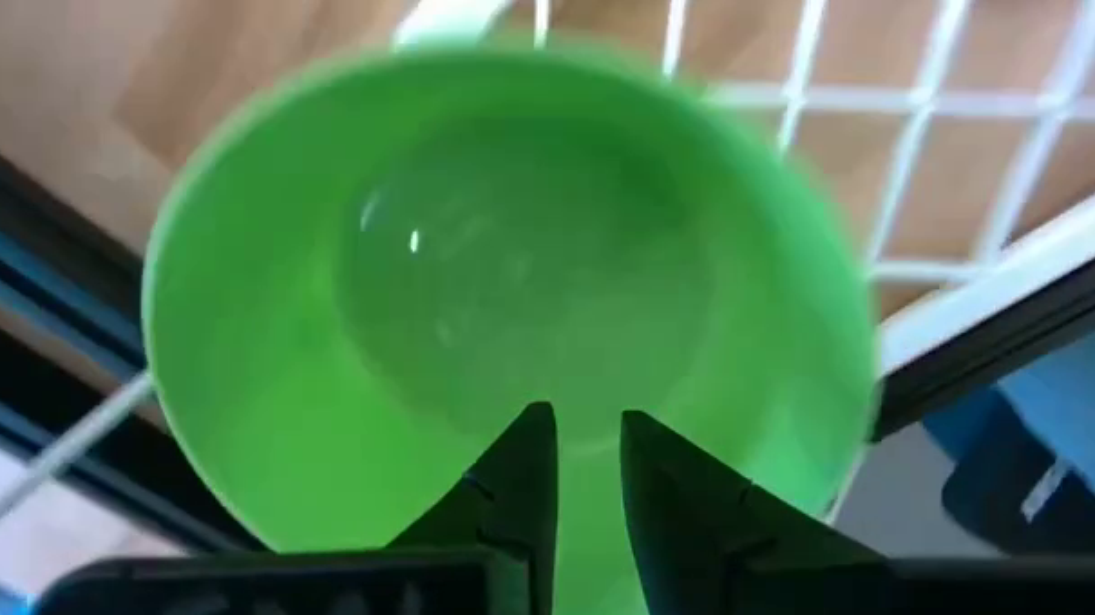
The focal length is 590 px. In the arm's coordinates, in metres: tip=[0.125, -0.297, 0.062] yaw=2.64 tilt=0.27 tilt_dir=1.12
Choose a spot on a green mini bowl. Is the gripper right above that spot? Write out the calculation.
Green mini bowl: pixel (496, 326)
Going straight down, the gripper lands at: (579, 315)
Error right in the picture ≈ -0.020 m
Error up in the picture ≈ -0.004 m
Picture right, in the arm's axes = (cos(yaw), sin(yaw)) = (cos(2.64), sin(2.64)) = (-0.877, 0.481)
Picture up, in the arm's axes = (-sin(yaw), cos(yaw)) = (-0.481, -0.877)
Move = error right × picture right + error up × picture up = -0.020 × (-0.877, 0.481) + (-0.004) × (-0.481, -0.877) = (0.019, -0.006) m
New position = tip + move = (0.125, -0.297) + (0.019, -0.006) = (0.144, -0.303) m
Length of the move = √(0.019² + (-0.006)²) = 0.01992 m
Lined up (within 0.02 m)? 0.01992 < 0.02, so yes
